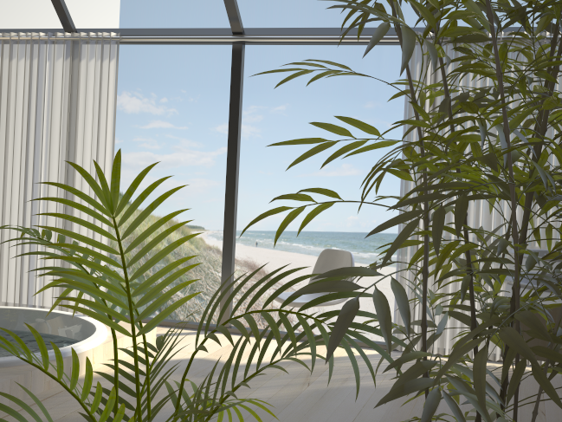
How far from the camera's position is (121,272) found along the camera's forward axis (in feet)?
49.2

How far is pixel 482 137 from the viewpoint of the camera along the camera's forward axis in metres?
1.12

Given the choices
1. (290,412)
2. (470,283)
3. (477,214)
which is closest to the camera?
(470,283)

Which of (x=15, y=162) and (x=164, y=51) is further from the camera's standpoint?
(x=164, y=51)

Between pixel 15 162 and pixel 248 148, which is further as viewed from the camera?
pixel 248 148

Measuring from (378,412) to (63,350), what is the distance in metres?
1.68

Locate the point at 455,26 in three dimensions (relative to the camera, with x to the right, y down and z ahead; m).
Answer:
(0.28, -0.29, 1.19)

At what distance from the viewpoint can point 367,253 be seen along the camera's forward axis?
1551 cm

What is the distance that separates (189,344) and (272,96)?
10.9 metres

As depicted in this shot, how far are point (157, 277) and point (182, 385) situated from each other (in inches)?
8.4

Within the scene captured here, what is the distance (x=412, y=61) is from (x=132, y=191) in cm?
389

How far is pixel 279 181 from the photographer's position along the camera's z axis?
51.2 ft

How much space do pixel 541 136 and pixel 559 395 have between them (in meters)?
3.28

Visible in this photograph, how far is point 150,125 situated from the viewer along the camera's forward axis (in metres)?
15.0

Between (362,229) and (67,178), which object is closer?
(67,178)

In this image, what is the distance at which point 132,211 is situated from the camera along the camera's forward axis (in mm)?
1335

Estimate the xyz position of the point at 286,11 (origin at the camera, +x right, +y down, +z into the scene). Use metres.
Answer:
(0.11, -4.04, 15.44)

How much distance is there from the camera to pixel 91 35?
5.61 metres

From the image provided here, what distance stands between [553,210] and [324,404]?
196 cm

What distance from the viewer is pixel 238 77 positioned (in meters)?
5.40

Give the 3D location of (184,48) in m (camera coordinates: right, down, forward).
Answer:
(-1.90, -3.20, 15.16)

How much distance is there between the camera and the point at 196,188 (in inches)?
606

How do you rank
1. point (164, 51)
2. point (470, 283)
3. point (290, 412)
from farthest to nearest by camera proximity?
point (164, 51)
point (290, 412)
point (470, 283)
